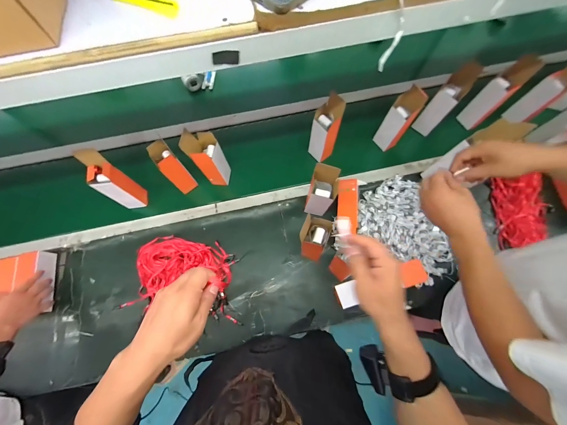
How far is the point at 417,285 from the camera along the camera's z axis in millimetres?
700

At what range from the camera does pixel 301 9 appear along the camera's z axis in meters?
0.311

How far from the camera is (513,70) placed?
2.391ft

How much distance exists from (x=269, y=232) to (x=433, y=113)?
26.53 inches

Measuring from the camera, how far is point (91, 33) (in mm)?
317

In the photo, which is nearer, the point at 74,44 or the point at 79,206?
the point at 74,44

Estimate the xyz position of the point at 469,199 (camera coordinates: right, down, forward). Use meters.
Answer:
(0.321, -0.022, 0.414)

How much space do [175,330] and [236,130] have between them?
771mm

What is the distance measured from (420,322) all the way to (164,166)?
0.857 meters

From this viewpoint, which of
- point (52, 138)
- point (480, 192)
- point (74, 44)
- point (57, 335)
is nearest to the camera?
point (74, 44)

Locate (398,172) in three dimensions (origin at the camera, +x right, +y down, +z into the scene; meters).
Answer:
(0.401, -0.139, 0.837)

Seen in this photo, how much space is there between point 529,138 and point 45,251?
67.80 inches

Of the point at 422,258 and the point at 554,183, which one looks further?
the point at 554,183

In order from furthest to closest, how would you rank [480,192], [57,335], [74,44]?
[480,192] → [57,335] → [74,44]

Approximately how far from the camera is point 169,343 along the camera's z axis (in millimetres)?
305

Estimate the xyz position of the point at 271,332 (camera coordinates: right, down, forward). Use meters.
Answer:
(-0.035, 0.348, 0.693)

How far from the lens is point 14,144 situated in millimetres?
1146

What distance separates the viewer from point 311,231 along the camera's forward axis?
633mm

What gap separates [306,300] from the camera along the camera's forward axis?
72.3 centimetres

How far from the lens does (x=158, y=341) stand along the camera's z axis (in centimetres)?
30.3

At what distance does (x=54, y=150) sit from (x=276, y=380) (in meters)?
1.099

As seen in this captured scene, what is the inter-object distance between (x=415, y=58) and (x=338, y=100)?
860 mm

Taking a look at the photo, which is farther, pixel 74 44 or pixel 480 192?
pixel 480 192
